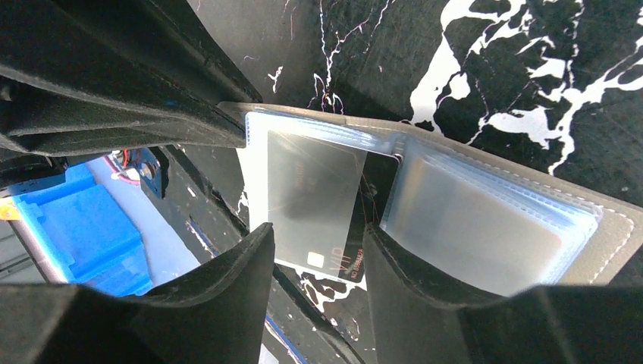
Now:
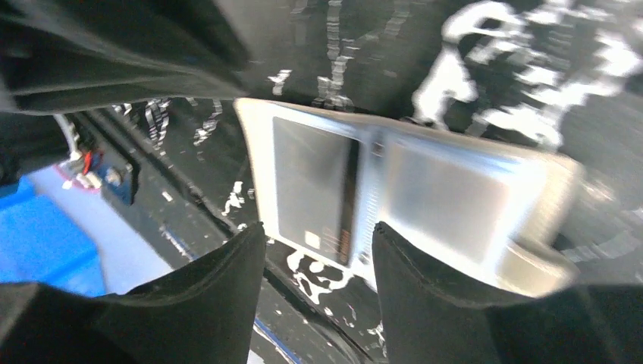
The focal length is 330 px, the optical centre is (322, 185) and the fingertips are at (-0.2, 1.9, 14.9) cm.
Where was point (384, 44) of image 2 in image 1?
[374, 35]
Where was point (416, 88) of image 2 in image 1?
[409, 84]
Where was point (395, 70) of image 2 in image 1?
[386, 64]
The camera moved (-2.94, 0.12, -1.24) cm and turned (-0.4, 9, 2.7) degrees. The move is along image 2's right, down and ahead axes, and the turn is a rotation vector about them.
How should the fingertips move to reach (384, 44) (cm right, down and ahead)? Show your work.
Same point in image 1: (374, 35)
Lens distortion: small
Corrected for the turn = (374, 35) rotated by (0.4, -9, -2.7) degrees = (315, 33)
Parallax in x = 315 - 384 = -69 px
Pixels from centre = 315 - 322 = -7 px
Depth = (focal length * move right - pixels from centre * move ahead) / parallax = (330 * (-2.94) - (-7) * (-1.24)) / (-69) = (-970.2 - 8.68) / (-69) = -978.88 / (-69) = 14.2 cm
Right of the camera = (x - centre x) * depth / focal length = (384 - 322) * 14.2 / 330 = 2.7 cm
Down from the camera = (y - centre y) * depth / focal length = (44 - 185) * 14.2 / 330 = -6.1 cm
Offset = (right, down, depth) - fingertips = (2.7, -6.1, 14.2) - (-0.2, 1.9, 14.9) = (2.9, -8.0, -0.7) cm
Is that point where the fingertips would close? no
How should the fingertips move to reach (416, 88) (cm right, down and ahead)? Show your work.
Same point in image 1: (409, 84)
Lens distortion: small
Corrected for the turn = (409, 84) rotated by (0.4, -9, -2.7) degrees = (351, 82)
Parallax in x = 351 - 416 = -65 px
Pixels from centre = 351 - 322 = 29 px
Depth = (focal length * move right - pixels from centre * move ahead) / parallax = (330 * (-2.94) - 29 * (-1.24)) / (-65) = (-970.2 - (-35.96)) / (-65) = -934.24 / (-65) = 14.4 cm
Right of the camera = (x - centre x) * depth / focal length = (416 - 322) * 14.4 / 330 = 4.1 cm
Down from the camera = (y - centre y) * depth / focal length = (88 - 185) * 14.4 / 330 = -4.2 cm
Offset = (right, down, depth) - fingertips = (4.1, -4.2, 14.4) - (-0.2, 1.9, 14.9) = (4.3, -6.1, -0.5) cm
Is that point where the fingertips would close? no
